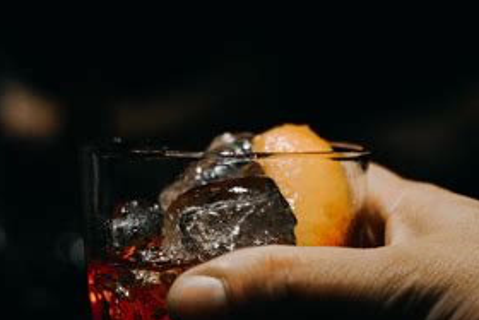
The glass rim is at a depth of 34.8 cm.
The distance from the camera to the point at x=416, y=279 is 33.3 cm.
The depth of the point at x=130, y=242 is 36.6 cm.
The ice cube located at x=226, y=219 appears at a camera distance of 35.9 cm.
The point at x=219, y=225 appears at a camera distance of 35.9 cm.
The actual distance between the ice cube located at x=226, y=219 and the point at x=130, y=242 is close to 3.1 cm.
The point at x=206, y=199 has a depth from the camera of 36.2 cm.
